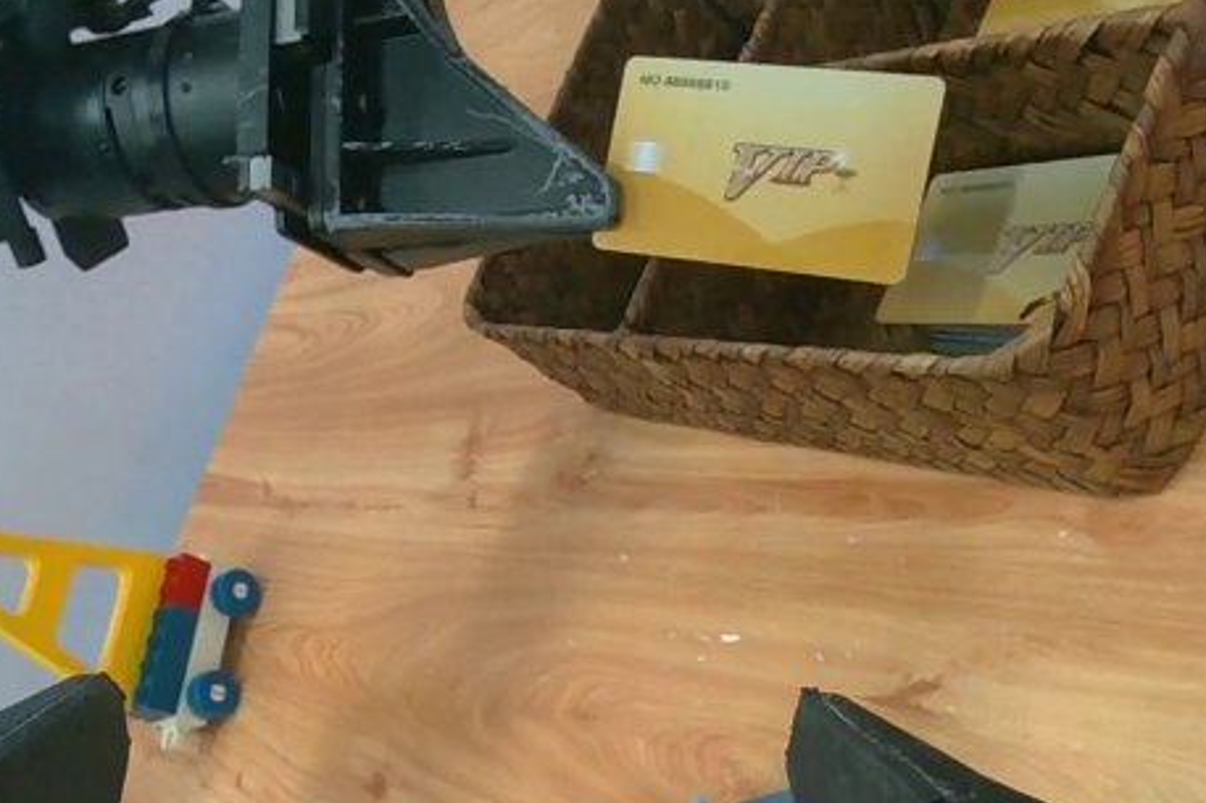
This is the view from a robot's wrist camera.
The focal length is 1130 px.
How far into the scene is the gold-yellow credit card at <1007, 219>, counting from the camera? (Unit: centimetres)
33.7 centimetres
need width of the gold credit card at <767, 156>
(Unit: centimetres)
5.4 centimetres
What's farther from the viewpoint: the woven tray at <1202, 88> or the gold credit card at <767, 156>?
the gold credit card
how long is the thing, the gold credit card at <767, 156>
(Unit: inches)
3.3 inches
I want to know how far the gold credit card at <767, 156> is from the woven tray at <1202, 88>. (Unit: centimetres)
10.1 centimetres
